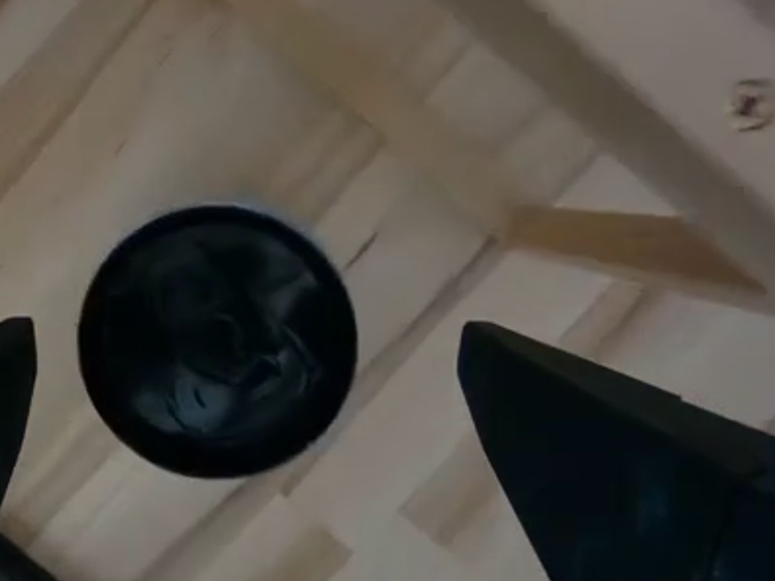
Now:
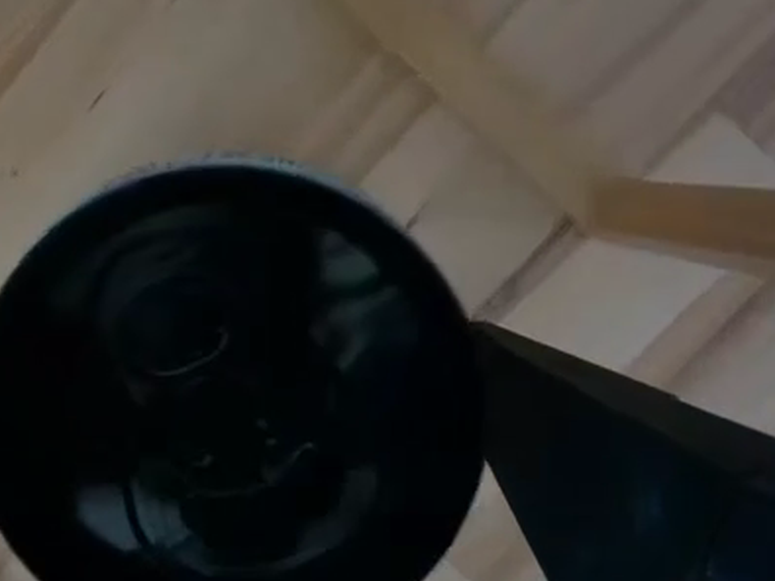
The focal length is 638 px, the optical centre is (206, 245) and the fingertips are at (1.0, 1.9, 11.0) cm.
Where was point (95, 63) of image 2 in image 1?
[119, 118]
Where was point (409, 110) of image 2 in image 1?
[363, 154]
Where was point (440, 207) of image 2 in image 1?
[392, 228]
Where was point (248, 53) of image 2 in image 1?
[237, 111]
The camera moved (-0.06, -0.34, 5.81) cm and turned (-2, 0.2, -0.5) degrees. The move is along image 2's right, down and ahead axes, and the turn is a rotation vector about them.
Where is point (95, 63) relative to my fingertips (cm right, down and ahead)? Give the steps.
Same point in image 1: (119, 118)
Lens distortion: small
Without the rotation = (119, 118) rotated by (2, -0.2, 0.5) degrees = (117, 94)
Parallax in y = 94 - 63 = 31 px
Pixels from centre = 94 - 245 = -151 px
Depth = (focal length · move down - pixels from centre · move ahead) / parallax = (638 · (-0.34) - (-151) · 5.81) / 31 = (-216.92 - (-877.31)) / 31 = 660.39 / 31 = 21.3 cm
Right of the camera = (x - centre x) · depth / focal length = (95 - 206) · 21.3 / 638 = -3.7 cm
Down from the camera = (y - centre y) · depth / focal length = (63 - 245) · 21.3 / 638 = -6.1 cm
From the fingertips = (right, down, depth) - fingertips = (-3.7, -6.1, 21.3) - (1.0, 1.9, 11.0) = (-4.7, -8.0, 10.3) cm
If I closed now, would that point be between the fingertips? no
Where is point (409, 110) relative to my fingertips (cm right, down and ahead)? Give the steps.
Same point in image 1: (363, 154)
Lens distortion: small
Without the rotation = (363, 154) rotated by (2, -0.2, 0.5) degrees = (362, 133)
Parallax in x = 362 - 409 = -47 px
Pixels from centre = 362 - 206 = 156 px
Depth = (focal length · move right - pixels from centre · move ahead) / parallax = (638 · (-0.06) - 156 · 5.81) / (-47) = (-38.28 - 906.36) / (-47) = -944.64 / (-47) = 20.1 cm
Right of the camera = (x - centre x) · depth / focal length = (409 - 206) · 20.1 / 638 = 6.4 cm
Down from the camera = (y - centre y) · depth / focal length = (110 - 245) · 20.1 / 638 = -4.3 cm
From the fingertips = (right, down, depth) - fingertips = (6.4, -4.3, 20.1) - (1.0, 1.9, 11.0) = (5.4, -6.2, 9.1) cm
If I closed now, would that point be between the fingertips? no
